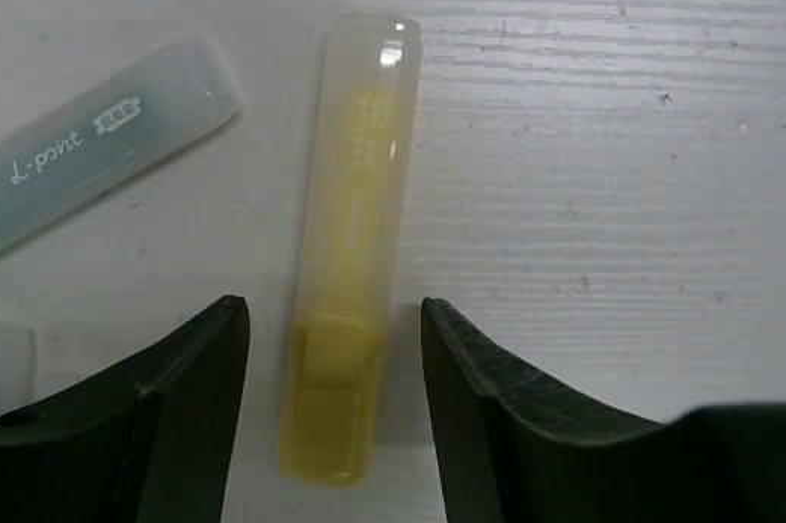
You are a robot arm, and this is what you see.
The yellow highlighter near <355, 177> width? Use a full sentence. Measured across, the yellow highlighter near <355, 177> comes to 2.4cm.
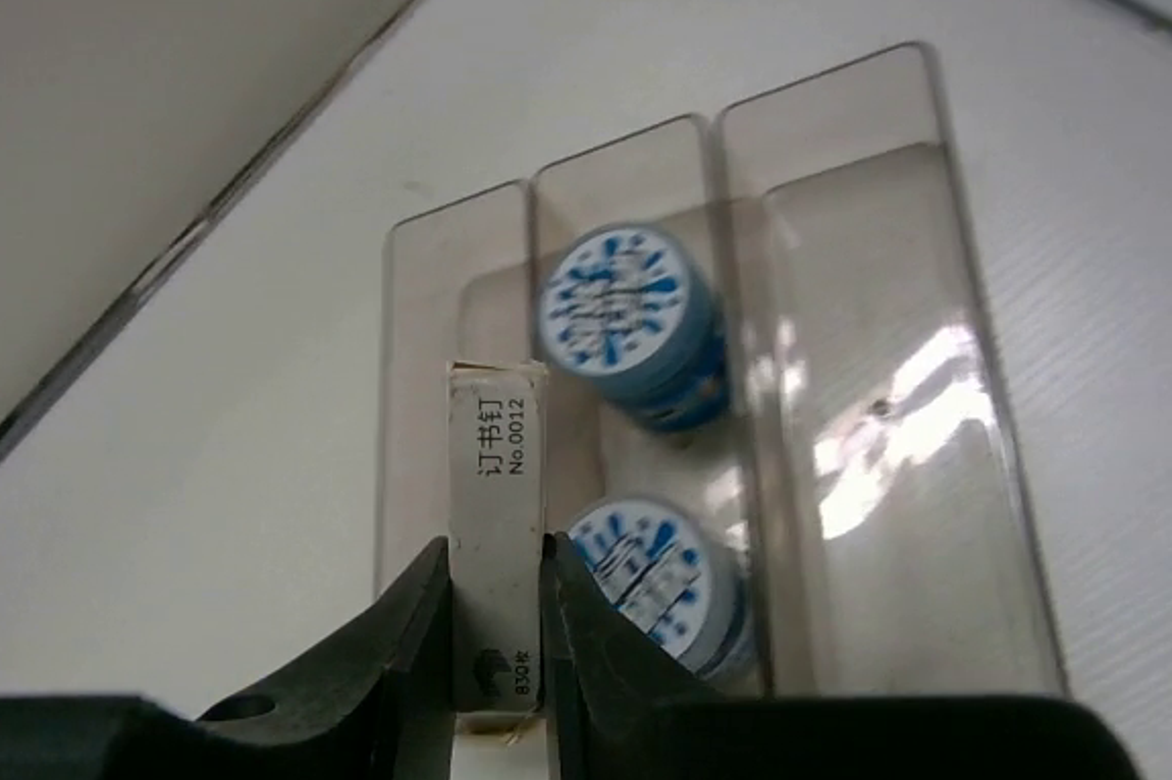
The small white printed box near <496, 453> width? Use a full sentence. Measured across, the small white printed box near <496, 453> comes to 1.4cm.
